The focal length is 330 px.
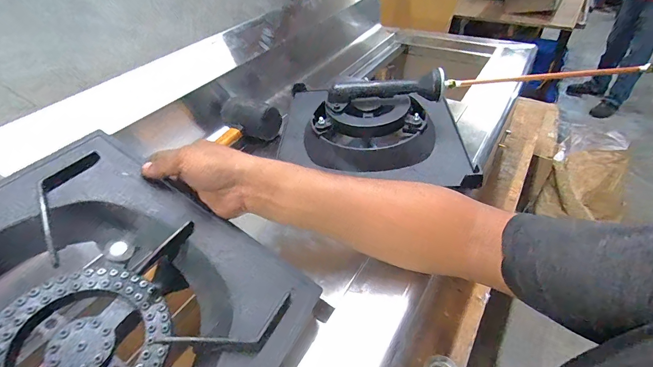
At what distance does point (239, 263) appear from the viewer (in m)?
0.340

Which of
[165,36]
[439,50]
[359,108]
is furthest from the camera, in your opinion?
[165,36]

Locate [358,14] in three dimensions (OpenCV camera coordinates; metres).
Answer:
(0.104, -0.535, 1.020)

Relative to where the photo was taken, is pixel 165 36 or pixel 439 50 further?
pixel 165 36

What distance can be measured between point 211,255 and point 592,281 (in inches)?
12.69

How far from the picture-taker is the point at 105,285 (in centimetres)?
32.1

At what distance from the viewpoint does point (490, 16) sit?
194.3 centimetres

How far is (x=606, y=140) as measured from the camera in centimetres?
126.2

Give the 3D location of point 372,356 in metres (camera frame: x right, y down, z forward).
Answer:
(0.082, 0.304, 0.580)

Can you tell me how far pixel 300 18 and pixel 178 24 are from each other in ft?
2.451

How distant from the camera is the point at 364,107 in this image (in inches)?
20.02

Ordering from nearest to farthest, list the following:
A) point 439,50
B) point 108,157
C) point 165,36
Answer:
1. point 108,157
2. point 439,50
3. point 165,36

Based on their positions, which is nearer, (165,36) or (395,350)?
(395,350)

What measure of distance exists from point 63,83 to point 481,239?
118.4 centimetres

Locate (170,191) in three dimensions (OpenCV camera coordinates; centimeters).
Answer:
(-16.2, 0.8, 35.5)

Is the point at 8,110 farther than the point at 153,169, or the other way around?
the point at 8,110

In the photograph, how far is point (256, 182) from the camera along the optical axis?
0.332 m

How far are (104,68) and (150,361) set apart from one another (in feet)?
3.427

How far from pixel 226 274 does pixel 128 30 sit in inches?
41.80

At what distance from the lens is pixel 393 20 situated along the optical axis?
1.324m

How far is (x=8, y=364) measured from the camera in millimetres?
278

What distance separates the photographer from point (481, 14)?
6.448ft

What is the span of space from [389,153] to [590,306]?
0.972ft
